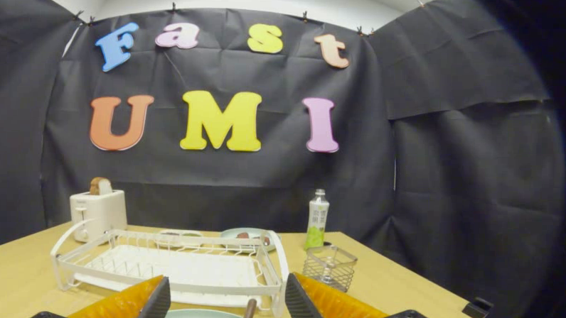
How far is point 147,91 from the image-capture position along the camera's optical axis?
2.796ft

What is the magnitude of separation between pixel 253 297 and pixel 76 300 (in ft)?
1.023

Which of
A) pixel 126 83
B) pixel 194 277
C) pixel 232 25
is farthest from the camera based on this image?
pixel 232 25

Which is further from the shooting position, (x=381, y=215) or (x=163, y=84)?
(x=381, y=215)

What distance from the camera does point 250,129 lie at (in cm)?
96.6

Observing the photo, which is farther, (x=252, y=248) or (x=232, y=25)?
(x=232, y=25)

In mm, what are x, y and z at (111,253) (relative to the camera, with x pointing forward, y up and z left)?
(392, -258, 405)

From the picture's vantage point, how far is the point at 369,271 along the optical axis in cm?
48.7

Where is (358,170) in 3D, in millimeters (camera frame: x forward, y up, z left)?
(1073, -50, -371)

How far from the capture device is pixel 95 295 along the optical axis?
0.698 feet

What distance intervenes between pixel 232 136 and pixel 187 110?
9.29 inches

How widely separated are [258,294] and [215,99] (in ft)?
2.923

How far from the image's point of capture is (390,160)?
1.124 metres

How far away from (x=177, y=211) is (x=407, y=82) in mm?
1348

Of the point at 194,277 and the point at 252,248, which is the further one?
the point at 252,248

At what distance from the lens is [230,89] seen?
3.160ft

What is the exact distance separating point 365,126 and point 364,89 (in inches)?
9.75

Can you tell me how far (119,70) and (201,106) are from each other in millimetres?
484

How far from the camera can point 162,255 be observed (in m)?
0.451

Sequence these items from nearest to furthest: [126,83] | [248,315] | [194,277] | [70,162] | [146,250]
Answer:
[248,315], [194,277], [146,250], [70,162], [126,83]

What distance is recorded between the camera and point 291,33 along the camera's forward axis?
43.07 inches

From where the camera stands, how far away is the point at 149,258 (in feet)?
1.372

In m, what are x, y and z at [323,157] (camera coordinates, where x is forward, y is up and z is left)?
(1.034, 0.012, -0.184)
